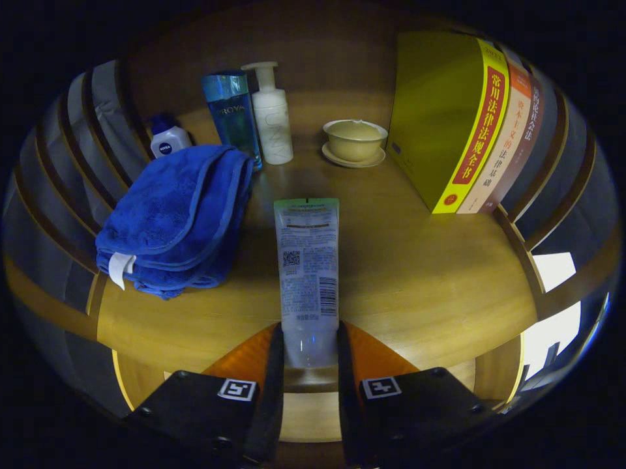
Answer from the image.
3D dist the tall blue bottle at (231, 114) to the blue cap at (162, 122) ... 12.8 cm.
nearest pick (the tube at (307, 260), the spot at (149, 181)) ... The tube at (307, 260).
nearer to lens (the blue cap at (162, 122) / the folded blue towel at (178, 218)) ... The folded blue towel.
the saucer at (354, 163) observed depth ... 27.5 cm.
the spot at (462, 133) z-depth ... 14.1 cm.
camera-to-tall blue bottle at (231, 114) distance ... 20.6 cm.
